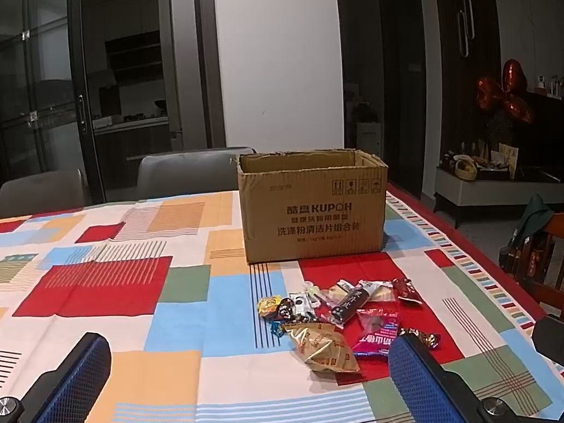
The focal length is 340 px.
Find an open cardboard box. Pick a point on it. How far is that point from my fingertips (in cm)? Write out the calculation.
Where the fingertips would meet: at (248, 327), depth ≈ 13.1 cm
Open cardboard box: at (311, 204), depth ≈ 50.6 cm
Ahead = object depth - fingertip depth = 50.6 - 13.1 = 37.5 cm
Right of the fingertips ≈ 9.5 cm
Down from the fingertips ≈ -8.8 cm
Total distance = sqrt(ahead^2 + right^2 + down^2) = sqrt(37.5^2 + 9.5^2 + (-8.8)^2) = 39.7 cm
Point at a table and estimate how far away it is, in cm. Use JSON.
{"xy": [89, 305], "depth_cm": 46.7}
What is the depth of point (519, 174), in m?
2.145
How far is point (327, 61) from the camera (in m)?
1.446
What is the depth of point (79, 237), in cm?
71.7
